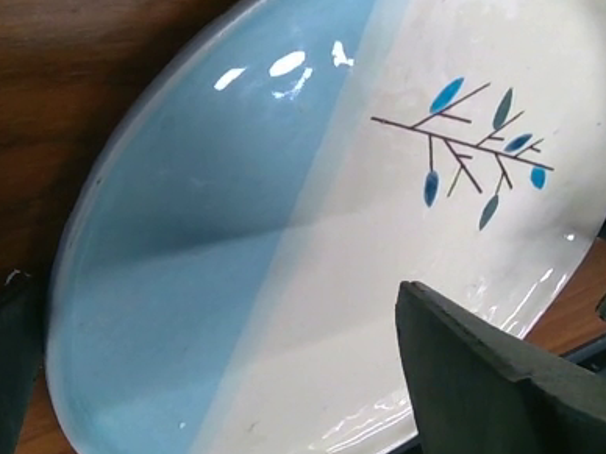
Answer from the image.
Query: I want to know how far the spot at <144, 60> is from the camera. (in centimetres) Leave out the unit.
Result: 12.8
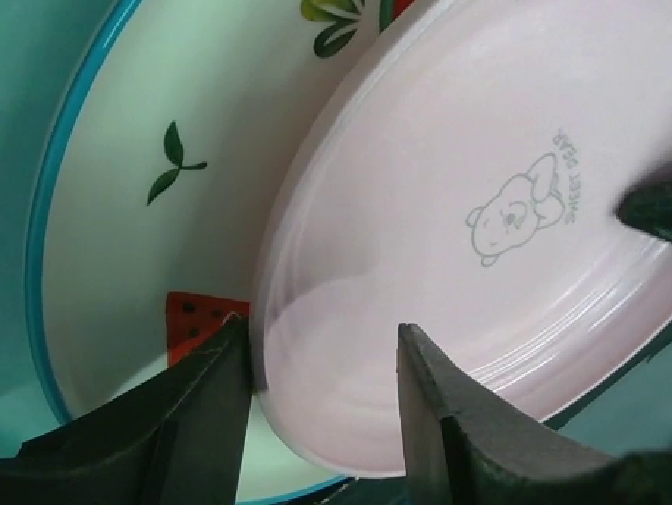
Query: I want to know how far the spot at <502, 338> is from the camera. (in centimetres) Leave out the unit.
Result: 22.7
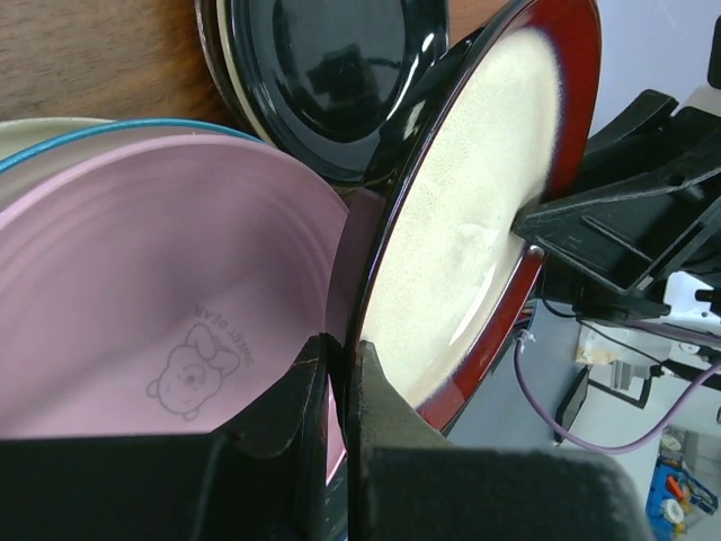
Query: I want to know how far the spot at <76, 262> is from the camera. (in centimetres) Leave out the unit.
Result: 14.4
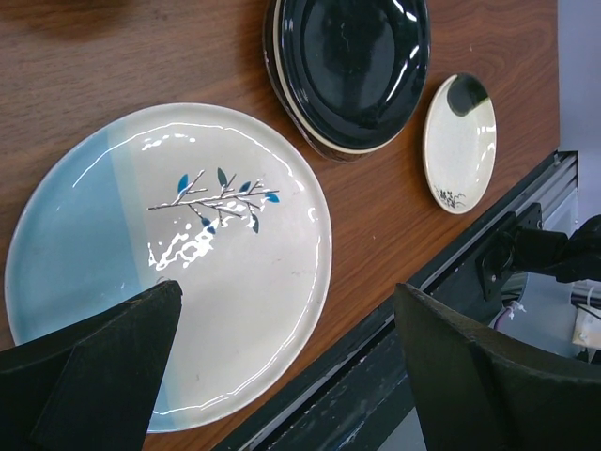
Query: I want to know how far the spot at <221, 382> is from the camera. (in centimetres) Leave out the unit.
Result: 24.9
